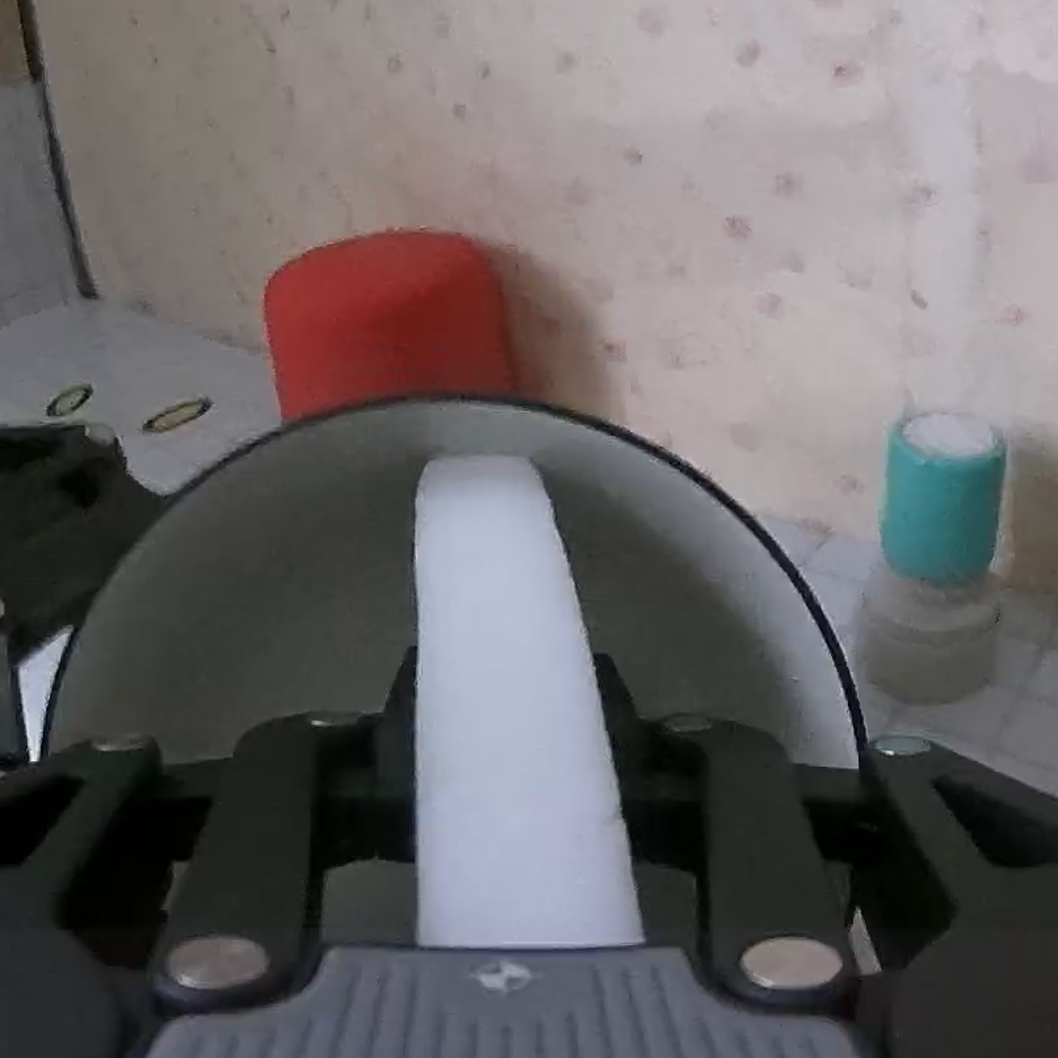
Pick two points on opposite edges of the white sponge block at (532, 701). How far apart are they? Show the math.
Real span ≈ 1.7 cm
Edge pixels: (417, 703), (599, 701)
Span in pixels = √((599 - 417)² + (703 - 701)²) = 182 px
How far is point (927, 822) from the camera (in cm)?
6.7
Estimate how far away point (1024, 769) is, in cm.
17.6
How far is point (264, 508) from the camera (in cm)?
13.1
